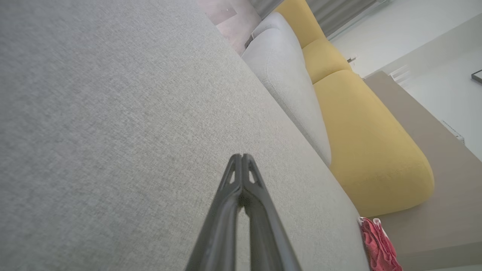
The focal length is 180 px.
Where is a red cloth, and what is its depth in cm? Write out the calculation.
Pixel: (380, 249)
Edges: (366, 249), (389, 240)
Apparent span = √((389 - 366)² + (249 - 240)²) = 25 px
Actual span ≈ 6.4 cm
Distance from the camera = focal length × actual span / apparent span = 180 × 6.4 / 25 = 46.1 cm
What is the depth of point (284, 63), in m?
0.872
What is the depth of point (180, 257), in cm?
13.5
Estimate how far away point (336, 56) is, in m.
1.775
